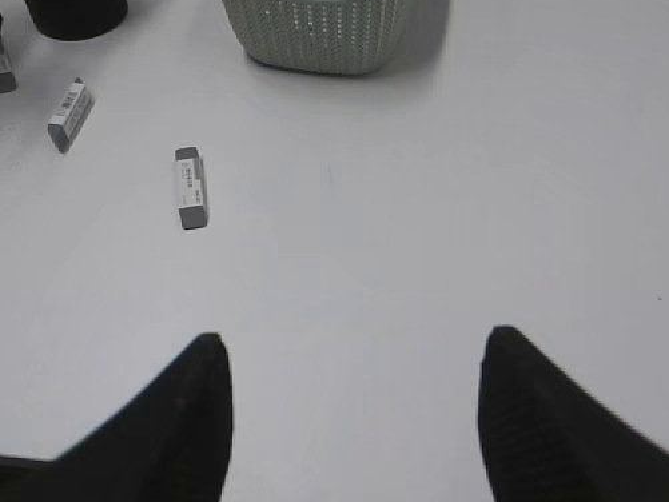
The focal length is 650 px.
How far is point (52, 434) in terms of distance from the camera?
0.34 meters

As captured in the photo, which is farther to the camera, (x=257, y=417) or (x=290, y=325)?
(x=290, y=325)

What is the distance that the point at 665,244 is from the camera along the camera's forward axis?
403 mm

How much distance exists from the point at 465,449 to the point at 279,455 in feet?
0.31

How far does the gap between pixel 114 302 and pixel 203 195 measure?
8.8cm

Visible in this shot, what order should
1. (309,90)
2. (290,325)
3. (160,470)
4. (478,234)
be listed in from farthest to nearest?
1. (309,90)
2. (478,234)
3. (290,325)
4. (160,470)

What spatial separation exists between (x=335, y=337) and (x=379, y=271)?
0.170 feet

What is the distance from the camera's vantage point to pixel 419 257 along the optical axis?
402 millimetres

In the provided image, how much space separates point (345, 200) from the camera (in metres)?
0.43

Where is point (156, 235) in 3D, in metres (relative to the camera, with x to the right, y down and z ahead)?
(-0.111, -0.010, 0.418)

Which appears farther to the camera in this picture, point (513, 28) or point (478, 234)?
point (513, 28)

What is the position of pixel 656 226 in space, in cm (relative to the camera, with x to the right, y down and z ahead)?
(20.6, -1.6, 41.2)

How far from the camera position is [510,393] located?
0.331 ft

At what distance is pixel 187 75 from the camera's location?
1.680ft

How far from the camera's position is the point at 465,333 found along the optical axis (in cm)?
37.0

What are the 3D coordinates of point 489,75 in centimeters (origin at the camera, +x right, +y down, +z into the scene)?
(12.0, -13.7, 50.4)

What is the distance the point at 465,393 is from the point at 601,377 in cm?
7.5

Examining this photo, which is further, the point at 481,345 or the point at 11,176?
the point at 11,176

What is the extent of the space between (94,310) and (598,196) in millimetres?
323

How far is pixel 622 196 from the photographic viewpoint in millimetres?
427

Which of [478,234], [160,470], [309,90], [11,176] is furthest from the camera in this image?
[309,90]

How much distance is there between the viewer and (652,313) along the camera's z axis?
374 millimetres

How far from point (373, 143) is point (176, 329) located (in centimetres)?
18.8
